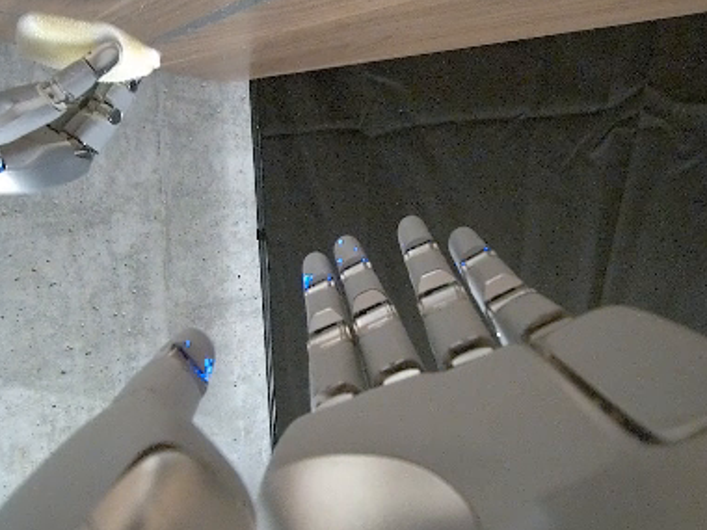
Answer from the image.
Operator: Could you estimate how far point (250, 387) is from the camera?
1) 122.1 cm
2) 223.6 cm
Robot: 1) 122.1 cm
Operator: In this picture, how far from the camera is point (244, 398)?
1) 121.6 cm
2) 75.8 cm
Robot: 1) 121.6 cm
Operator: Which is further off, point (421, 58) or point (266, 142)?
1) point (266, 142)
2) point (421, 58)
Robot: 1) point (266, 142)
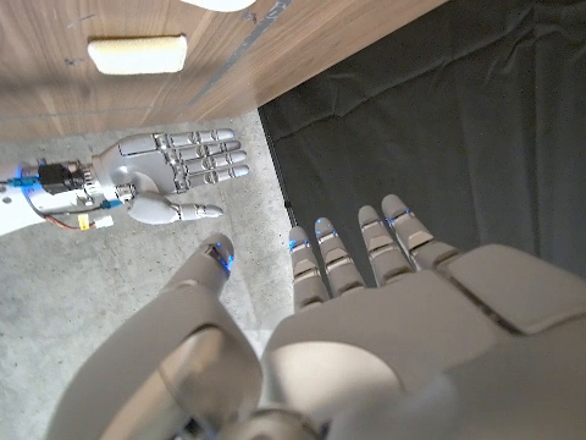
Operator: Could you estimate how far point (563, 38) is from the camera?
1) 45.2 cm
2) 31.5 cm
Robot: 2) 31.5 cm
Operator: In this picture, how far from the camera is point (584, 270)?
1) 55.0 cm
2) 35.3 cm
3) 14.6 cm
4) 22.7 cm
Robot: 2) 35.3 cm
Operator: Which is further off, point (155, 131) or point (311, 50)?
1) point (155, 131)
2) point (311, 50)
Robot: 1) point (155, 131)
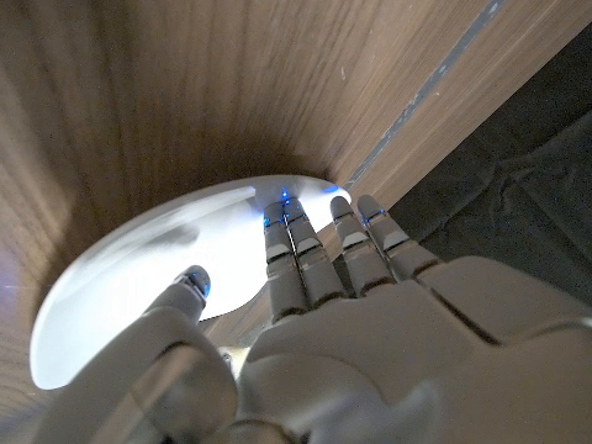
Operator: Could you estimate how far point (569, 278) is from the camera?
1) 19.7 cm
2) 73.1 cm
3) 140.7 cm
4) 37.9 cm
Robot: 4) 37.9 cm
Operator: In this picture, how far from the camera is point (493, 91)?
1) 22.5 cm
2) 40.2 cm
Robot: 1) 22.5 cm
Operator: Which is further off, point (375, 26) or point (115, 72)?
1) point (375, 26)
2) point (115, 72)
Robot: 1) point (375, 26)
